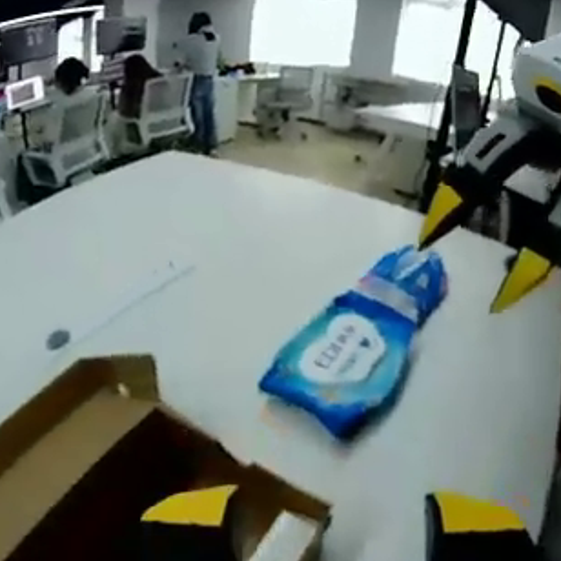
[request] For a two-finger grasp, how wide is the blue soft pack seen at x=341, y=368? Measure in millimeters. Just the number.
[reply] 122
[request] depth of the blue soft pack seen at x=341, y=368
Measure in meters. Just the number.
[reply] 0.396
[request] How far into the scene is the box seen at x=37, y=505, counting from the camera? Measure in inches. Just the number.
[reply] 7.6
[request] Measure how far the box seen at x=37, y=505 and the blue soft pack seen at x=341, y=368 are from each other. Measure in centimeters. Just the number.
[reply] 31.3
